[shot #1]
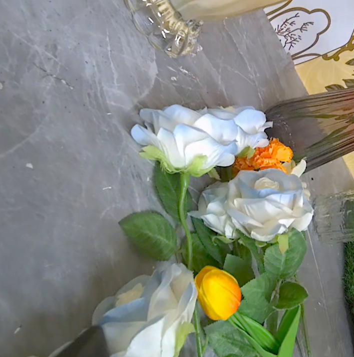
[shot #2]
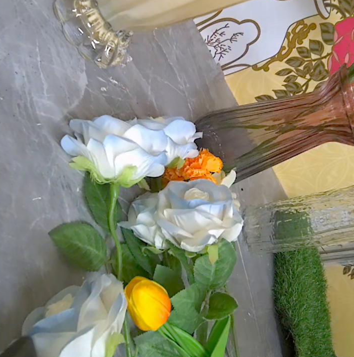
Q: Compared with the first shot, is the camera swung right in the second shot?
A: yes
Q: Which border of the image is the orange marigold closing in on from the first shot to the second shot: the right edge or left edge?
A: left edge
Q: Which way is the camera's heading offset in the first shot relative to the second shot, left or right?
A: left
